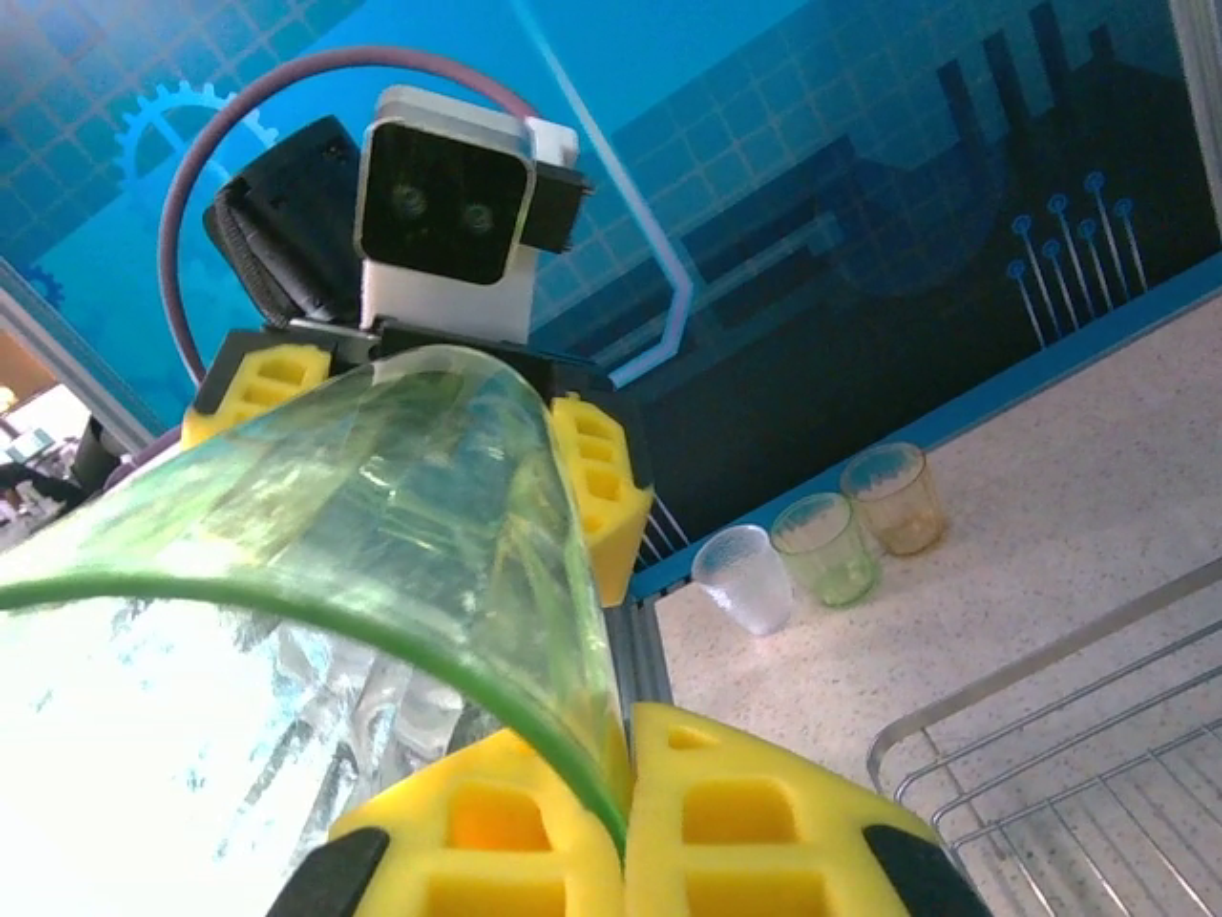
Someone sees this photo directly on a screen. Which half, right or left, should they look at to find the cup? right
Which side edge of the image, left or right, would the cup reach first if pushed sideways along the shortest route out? right
